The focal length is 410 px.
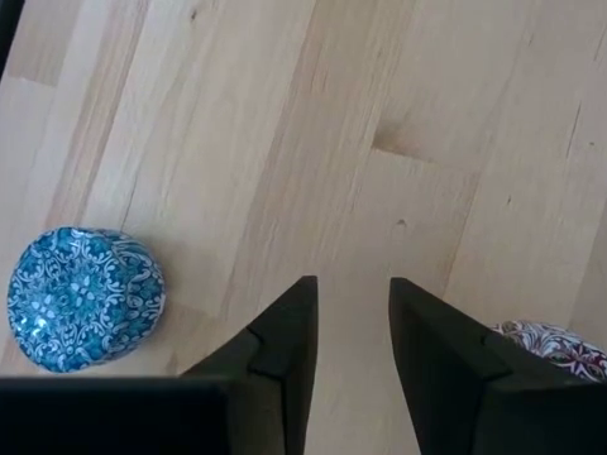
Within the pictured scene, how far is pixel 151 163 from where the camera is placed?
0.20m

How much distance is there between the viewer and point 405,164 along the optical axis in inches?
6.60

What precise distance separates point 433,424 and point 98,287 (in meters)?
0.14

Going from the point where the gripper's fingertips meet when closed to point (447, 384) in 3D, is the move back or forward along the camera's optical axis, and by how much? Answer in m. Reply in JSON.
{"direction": "back", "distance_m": 0.041}

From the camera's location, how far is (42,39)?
23.4cm

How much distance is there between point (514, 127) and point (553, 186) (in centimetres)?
2.7

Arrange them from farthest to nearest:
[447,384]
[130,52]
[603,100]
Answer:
1. [130,52]
2. [603,100]
3. [447,384]

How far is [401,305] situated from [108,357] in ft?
0.43

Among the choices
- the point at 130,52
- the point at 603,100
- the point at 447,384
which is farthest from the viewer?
the point at 130,52

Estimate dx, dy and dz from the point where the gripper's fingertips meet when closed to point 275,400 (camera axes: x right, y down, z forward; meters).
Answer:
(-0.019, 0.005, -0.053)

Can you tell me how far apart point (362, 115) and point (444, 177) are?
0.04 m

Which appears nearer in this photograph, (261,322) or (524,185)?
(261,322)

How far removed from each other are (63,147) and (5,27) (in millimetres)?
93

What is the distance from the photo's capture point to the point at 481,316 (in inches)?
6.05

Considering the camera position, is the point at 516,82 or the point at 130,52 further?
the point at 130,52

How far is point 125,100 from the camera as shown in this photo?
0.697 ft

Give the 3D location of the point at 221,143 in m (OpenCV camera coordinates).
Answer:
(-0.038, -0.039, 0.193)

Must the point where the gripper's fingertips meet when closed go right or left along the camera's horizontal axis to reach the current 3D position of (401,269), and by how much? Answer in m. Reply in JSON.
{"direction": "right", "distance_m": 0.025}

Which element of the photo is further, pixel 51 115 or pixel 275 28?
pixel 51 115

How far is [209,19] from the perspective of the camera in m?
0.20

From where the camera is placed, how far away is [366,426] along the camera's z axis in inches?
6.36

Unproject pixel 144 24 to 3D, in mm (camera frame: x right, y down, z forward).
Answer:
(-82, -105, 214)

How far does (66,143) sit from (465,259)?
0.681ft

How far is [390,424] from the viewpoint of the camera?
6.25 inches

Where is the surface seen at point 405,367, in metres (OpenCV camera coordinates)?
(0.023, 0.031, 0.090)

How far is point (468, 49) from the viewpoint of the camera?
0.17 meters

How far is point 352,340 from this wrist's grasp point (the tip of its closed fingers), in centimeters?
6.4
